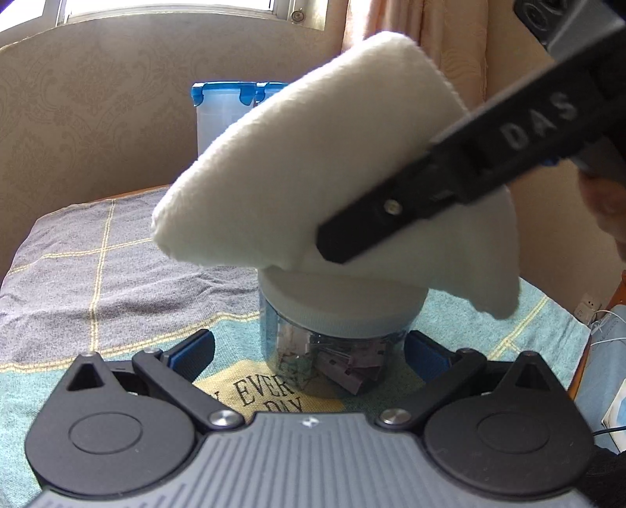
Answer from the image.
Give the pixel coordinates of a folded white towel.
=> (313, 176)
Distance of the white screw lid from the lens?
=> Around 12.1 centimetres
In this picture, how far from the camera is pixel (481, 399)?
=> Around 5.8 centimetres
